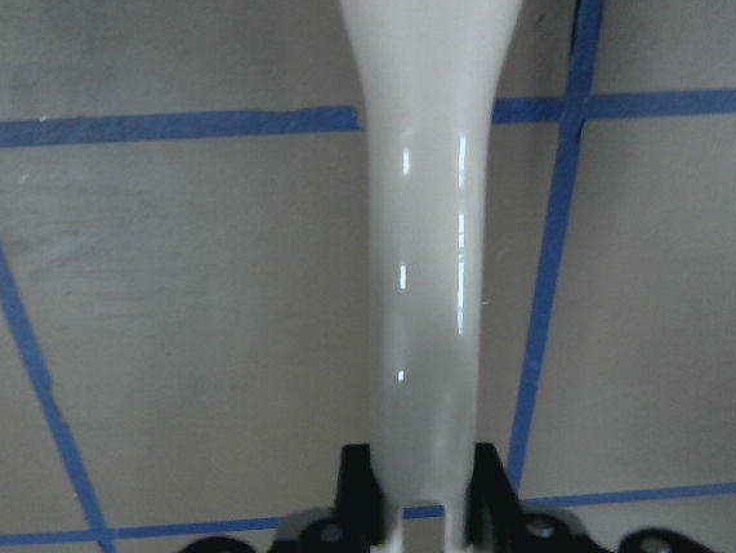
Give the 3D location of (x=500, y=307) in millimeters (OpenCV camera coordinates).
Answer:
(61, 14, 277)

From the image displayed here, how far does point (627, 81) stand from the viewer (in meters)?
0.223

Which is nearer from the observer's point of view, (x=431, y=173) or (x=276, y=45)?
(x=431, y=173)

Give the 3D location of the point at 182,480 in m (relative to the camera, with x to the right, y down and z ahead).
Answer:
(-0.100, 0.110, 0.326)

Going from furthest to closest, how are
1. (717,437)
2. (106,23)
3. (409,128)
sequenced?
(717,437) > (106,23) > (409,128)

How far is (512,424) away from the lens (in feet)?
1.044

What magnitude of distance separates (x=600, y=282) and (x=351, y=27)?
0.198 metres

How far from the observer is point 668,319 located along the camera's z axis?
0.286m

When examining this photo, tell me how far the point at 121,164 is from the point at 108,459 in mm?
168

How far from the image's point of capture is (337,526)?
11.6cm

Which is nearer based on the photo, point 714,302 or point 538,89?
point 538,89

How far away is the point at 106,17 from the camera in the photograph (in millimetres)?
202

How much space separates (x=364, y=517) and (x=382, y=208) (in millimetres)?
63

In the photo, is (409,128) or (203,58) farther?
(203,58)

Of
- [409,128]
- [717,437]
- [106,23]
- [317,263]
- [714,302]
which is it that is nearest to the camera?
[409,128]

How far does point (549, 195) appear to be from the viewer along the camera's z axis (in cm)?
24.7

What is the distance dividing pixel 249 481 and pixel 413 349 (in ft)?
0.789

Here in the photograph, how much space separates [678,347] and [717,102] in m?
0.124

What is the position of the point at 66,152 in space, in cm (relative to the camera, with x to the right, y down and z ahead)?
(-11.4, -4.7, 22.7)

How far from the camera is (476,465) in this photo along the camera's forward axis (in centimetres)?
14.4

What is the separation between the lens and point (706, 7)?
0.691 ft

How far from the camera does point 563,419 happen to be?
319mm

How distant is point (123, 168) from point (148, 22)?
0.056 metres
